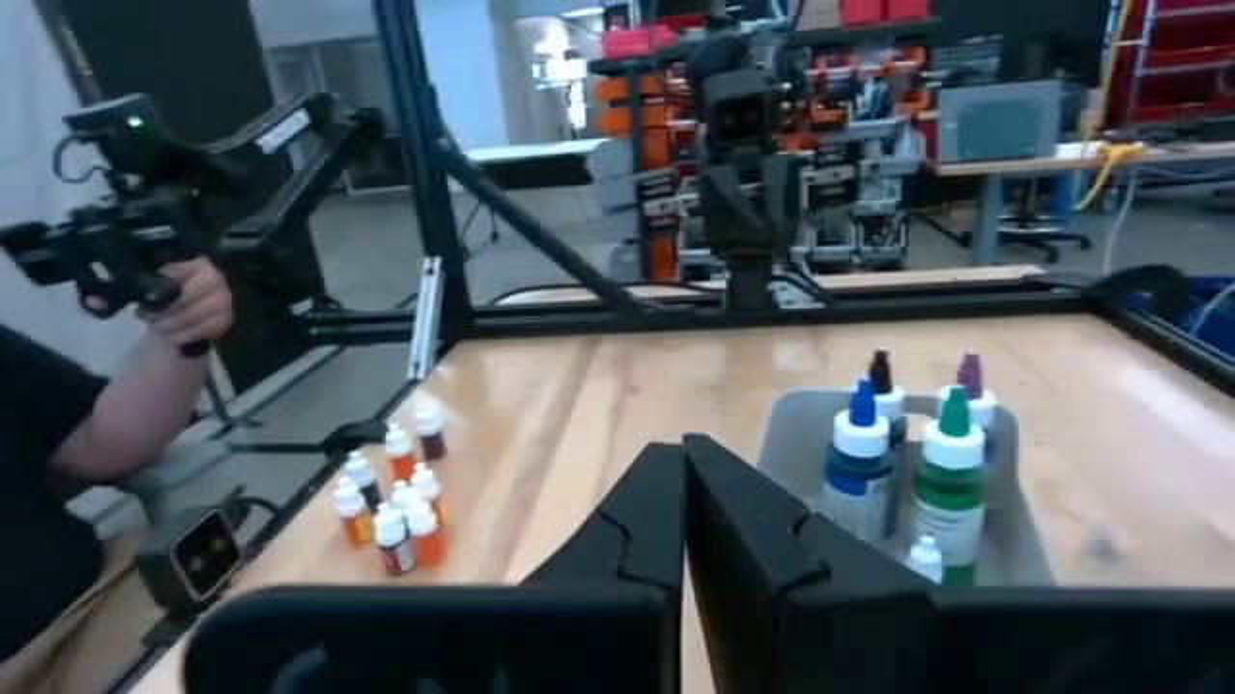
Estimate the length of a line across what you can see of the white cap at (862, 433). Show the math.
Physical size ≈ 2.7 cm
Endpoints: (834, 433), (888, 433)
Size in the image = 888 - 834 = 54 px
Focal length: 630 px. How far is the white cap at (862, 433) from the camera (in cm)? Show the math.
Distance from the camera = focal length × physical size / size in the image = 630 × 2.7 / 54 = 31.5 cm
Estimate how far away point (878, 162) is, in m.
2.02
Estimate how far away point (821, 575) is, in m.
0.06
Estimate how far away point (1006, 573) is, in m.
0.33
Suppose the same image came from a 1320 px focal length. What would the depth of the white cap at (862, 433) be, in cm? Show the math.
Distance from the camera = focal length × physical size / size in the image = 1320 × 2.7 / 54 = 66.0 cm
